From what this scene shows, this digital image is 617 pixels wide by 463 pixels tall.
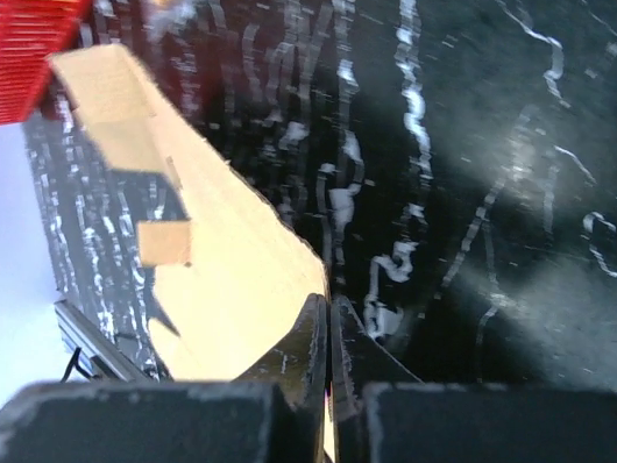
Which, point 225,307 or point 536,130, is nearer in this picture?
point 536,130

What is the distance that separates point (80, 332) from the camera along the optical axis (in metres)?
0.738

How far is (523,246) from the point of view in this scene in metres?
0.164

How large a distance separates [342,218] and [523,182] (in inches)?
3.77

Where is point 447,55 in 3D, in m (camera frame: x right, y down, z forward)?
(0.053, -0.067, 0.172)

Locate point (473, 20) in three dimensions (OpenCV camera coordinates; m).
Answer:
(0.059, -0.076, 0.162)

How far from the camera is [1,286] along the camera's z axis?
777 millimetres

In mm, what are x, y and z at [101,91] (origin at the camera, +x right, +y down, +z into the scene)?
(-112, -76, 256)

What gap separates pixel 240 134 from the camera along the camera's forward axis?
0.287 meters

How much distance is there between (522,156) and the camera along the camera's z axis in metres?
0.158

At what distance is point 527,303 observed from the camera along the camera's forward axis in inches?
6.57

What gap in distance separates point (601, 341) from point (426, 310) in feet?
0.238

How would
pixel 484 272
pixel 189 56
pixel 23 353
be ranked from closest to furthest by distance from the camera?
pixel 484 272, pixel 189 56, pixel 23 353

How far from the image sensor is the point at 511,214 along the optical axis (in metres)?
0.165

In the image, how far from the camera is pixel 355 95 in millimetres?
211

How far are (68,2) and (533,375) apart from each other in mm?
432

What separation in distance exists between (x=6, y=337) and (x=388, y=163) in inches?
33.21

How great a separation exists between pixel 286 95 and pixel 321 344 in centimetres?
17.7

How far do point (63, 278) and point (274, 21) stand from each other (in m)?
0.653

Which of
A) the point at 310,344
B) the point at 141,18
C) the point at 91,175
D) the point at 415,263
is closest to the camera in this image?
the point at 310,344

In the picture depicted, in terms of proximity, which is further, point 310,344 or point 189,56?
point 189,56

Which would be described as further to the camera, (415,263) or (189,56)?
(189,56)

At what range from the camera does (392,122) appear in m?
0.198
